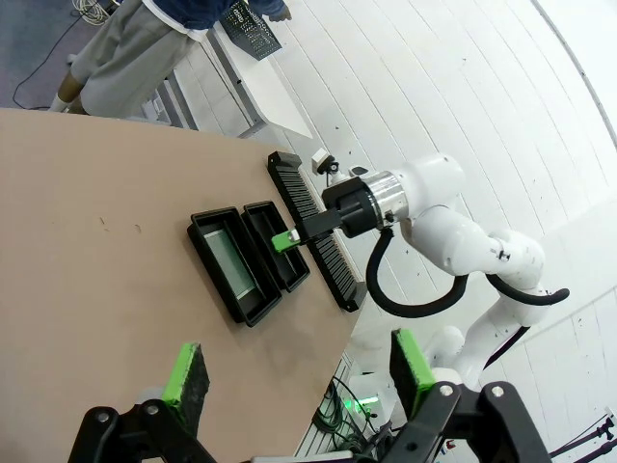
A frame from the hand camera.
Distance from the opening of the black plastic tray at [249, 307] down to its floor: 28 mm
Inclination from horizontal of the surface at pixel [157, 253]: 0°
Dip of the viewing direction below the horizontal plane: 19°
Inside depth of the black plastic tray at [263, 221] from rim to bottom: 25 mm
